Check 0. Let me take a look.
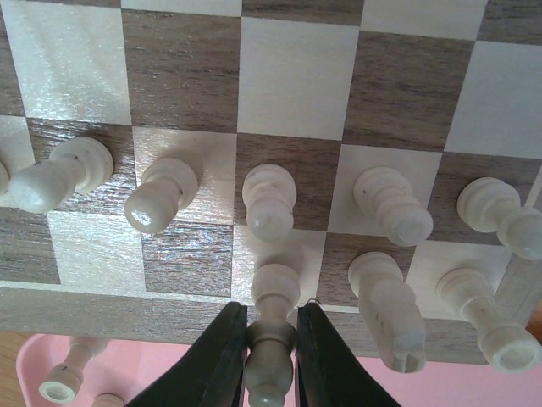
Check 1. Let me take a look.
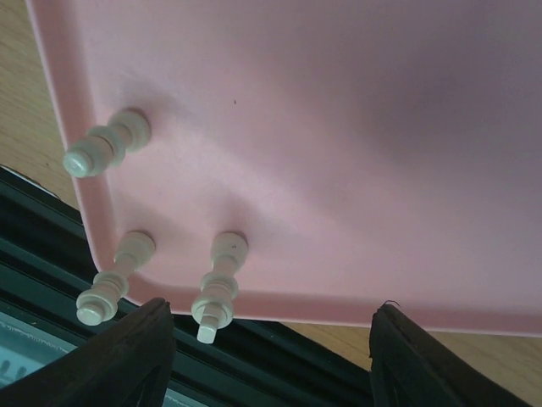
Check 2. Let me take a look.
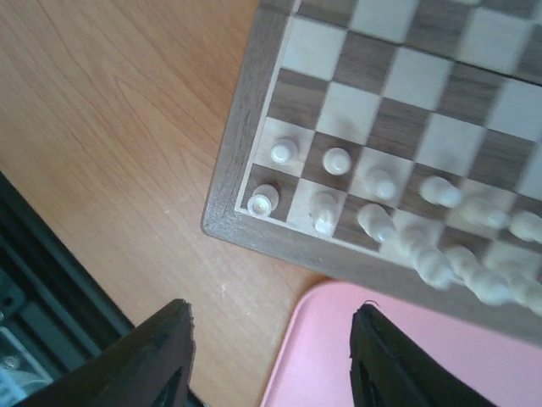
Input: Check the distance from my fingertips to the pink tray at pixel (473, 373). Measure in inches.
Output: 8.7
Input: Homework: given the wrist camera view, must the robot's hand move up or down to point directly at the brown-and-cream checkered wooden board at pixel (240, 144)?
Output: up
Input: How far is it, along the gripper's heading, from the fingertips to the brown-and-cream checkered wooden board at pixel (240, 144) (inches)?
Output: 5.1
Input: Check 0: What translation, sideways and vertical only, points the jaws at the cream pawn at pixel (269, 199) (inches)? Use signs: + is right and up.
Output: (-0.1, +1.5)
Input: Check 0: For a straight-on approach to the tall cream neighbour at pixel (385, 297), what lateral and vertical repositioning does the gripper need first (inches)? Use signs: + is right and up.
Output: (+1.2, +0.4)
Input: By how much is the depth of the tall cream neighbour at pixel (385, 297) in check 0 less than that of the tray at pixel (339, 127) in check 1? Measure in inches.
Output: 1.8
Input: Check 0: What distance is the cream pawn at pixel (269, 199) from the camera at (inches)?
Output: 3.1
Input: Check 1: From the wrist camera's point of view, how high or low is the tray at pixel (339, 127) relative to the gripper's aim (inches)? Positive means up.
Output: +1.6
